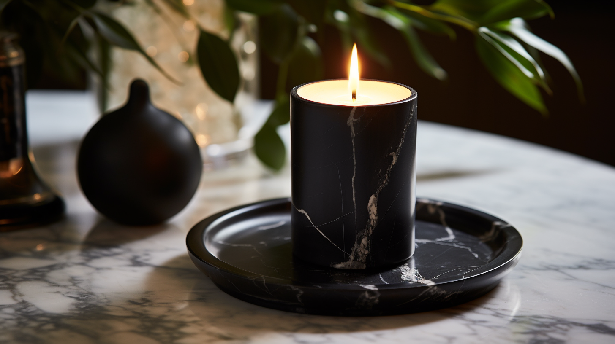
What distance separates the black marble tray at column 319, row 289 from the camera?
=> Roughly 53.7 centimeters
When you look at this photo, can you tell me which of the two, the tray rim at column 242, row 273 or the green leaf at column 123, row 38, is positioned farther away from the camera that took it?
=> The green leaf
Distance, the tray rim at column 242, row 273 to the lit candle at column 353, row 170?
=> Roughly 9.1 centimeters
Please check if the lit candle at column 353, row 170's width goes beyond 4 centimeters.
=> Yes
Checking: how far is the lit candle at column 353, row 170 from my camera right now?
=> Roughly 57.0 centimeters
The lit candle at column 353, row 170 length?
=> Roughly 13.6 centimeters
